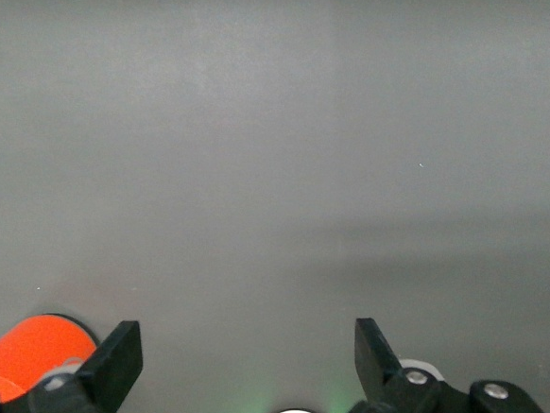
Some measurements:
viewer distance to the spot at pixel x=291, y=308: 26.1 in
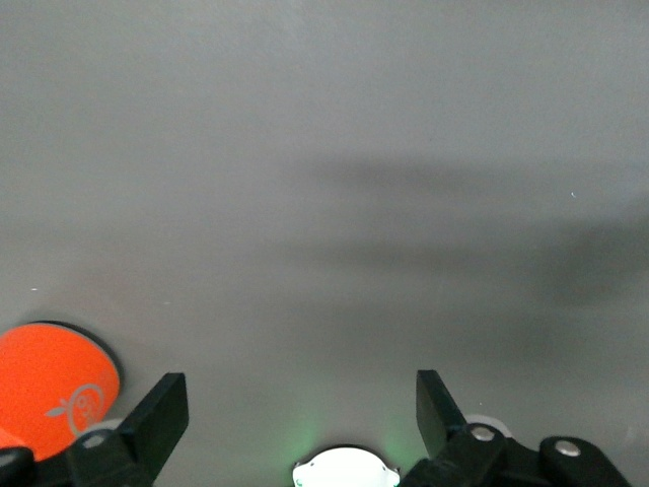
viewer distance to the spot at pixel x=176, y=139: 17.8 in
